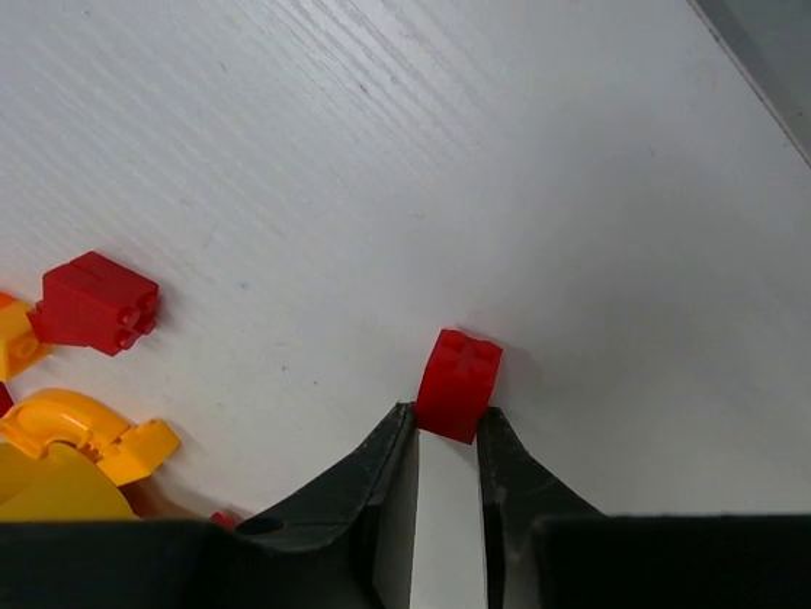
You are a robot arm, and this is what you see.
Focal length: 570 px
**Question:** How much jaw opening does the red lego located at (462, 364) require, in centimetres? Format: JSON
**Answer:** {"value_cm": 1.6}

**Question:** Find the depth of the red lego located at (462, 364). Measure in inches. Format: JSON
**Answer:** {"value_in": 5.2}

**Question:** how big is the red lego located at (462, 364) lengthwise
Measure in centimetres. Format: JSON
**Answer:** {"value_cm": 2.4}

